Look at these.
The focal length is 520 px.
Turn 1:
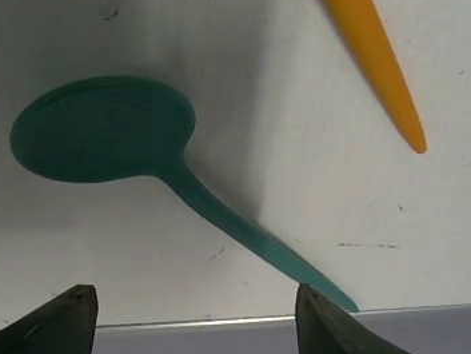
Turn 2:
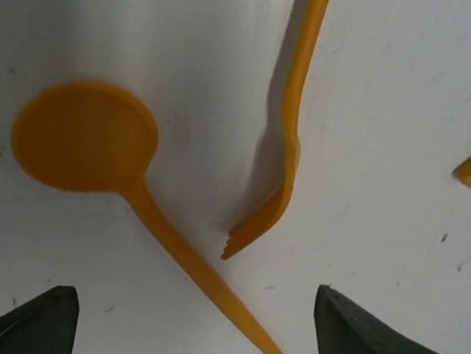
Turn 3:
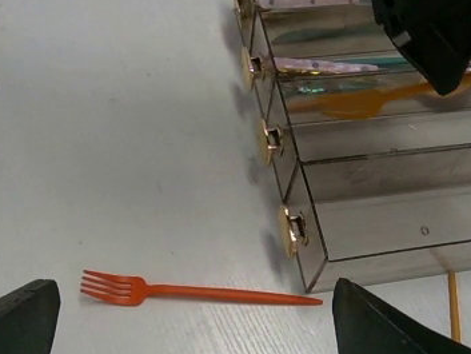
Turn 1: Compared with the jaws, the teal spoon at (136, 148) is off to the left.
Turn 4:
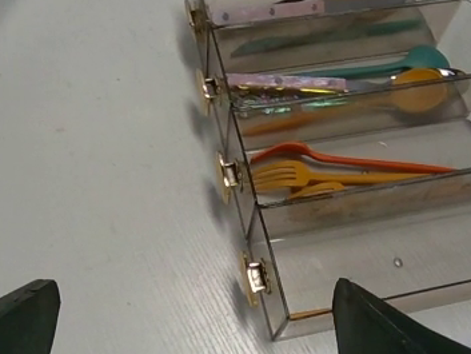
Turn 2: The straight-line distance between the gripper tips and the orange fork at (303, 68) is 7.5 cm.
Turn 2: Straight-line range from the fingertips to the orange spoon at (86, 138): 5.7 cm.
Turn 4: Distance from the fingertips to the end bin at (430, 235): 31.5 cm.
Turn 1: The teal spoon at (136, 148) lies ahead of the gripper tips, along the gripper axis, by 2.1 cm.
